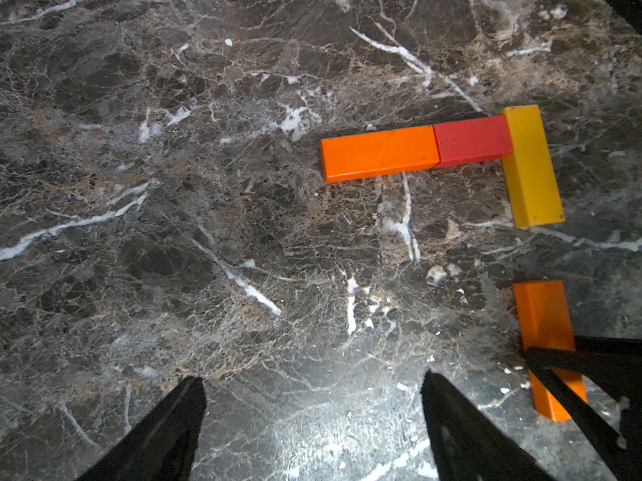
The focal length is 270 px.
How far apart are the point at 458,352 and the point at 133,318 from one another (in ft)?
0.790

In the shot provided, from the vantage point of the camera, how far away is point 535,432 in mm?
210

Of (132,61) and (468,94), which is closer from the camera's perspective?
(132,61)

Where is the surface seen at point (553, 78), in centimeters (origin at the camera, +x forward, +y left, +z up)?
(24.5, -20.5, 13.5)

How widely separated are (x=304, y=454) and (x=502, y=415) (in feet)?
0.486

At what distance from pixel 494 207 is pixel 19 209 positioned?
0.366 meters

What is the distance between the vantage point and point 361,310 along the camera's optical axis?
0.207m

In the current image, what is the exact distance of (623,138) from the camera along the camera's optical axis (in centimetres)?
24.5

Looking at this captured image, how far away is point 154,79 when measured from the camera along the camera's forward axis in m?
0.209

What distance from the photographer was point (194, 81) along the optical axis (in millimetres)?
212

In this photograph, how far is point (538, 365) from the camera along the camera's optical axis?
19.7 cm

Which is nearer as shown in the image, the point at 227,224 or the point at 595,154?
the point at 227,224

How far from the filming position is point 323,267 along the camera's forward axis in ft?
0.680

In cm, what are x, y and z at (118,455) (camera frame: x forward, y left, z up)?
(6.1, 4.7, -4.7)

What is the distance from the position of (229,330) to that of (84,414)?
0.358ft

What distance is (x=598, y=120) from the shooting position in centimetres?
24.5

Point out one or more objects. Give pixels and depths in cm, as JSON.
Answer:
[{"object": "yellow bar", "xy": [531, 166], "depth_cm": 21.7}, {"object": "top orange bar", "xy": [378, 153], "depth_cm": 20.6}, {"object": "red-orange bar", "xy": [473, 142], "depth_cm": 21.5}]

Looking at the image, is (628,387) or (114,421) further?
(114,421)
